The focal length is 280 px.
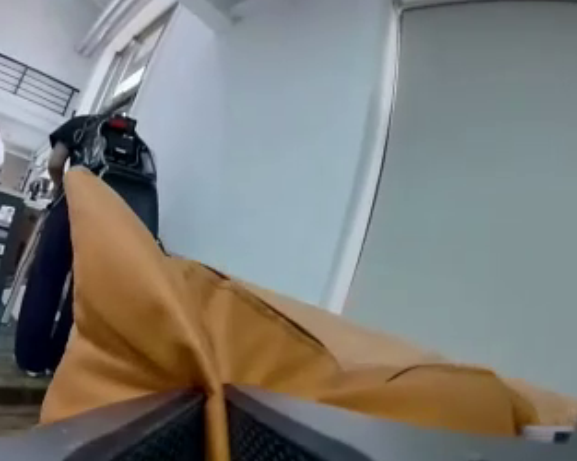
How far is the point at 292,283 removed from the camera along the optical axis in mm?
998

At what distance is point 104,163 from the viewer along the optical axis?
93.3 cm

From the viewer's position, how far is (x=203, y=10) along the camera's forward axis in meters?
1.590

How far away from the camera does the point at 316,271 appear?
96.9 centimetres

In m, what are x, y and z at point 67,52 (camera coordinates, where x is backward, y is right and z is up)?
(-4.231, -4.487, 4.089)

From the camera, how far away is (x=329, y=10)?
1.304 metres

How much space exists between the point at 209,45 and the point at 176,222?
1427mm

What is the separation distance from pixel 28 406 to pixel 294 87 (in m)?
1.971

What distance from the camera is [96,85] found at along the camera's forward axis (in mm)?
4284

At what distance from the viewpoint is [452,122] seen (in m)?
1.034

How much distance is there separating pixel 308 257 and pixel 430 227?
43.7 centimetres

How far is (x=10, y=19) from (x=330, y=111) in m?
7.078

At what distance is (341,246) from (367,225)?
0.169 meters

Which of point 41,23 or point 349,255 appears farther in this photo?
point 41,23

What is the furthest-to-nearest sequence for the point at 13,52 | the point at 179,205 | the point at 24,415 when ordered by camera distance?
the point at 13,52 > the point at 179,205 > the point at 24,415

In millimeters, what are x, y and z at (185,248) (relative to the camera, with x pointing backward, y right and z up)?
(-1331, -515, -87)

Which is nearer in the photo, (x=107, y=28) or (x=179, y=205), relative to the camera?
(x=179, y=205)

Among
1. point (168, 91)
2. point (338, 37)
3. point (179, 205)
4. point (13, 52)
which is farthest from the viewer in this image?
point (13, 52)

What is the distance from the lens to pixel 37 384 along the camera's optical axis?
0.833 metres

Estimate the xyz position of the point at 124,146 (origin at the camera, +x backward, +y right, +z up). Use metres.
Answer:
(-1.057, -0.701, 0.388)

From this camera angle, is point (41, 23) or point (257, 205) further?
point (41, 23)

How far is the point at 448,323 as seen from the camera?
0.858m

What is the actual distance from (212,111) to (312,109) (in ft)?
2.251
